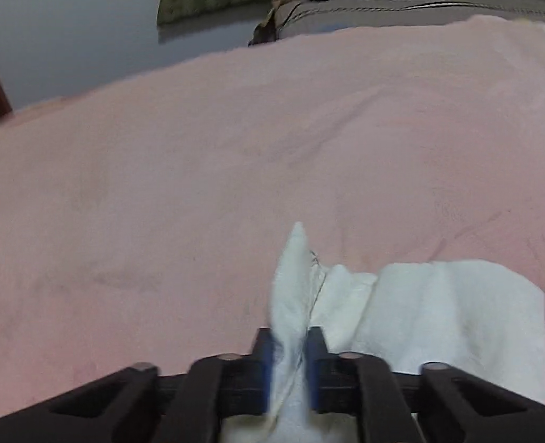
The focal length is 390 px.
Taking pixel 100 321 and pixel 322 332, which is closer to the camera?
pixel 322 332

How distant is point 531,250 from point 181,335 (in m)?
0.189

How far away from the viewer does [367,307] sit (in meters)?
0.142

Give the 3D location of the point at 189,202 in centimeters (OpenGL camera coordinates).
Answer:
(-5.6, 1.3, -26.5)

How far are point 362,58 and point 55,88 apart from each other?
4.373ft

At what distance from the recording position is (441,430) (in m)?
0.066

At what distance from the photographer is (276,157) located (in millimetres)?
282

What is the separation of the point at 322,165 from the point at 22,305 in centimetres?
22.6

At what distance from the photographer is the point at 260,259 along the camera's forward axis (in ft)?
0.698

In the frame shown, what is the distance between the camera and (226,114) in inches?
13.88

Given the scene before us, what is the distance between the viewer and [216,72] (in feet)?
1.462

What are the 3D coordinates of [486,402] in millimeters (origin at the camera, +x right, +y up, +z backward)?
(46, -38, -69)

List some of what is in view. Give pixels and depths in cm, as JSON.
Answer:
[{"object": "leg hem", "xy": [451, 308], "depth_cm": 13.3}]

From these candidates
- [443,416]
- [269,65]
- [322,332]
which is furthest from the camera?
[269,65]

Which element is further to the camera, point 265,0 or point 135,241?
point 265,0

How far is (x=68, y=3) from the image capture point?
110.4cm

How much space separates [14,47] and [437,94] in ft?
5.016

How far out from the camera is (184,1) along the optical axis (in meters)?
1.098
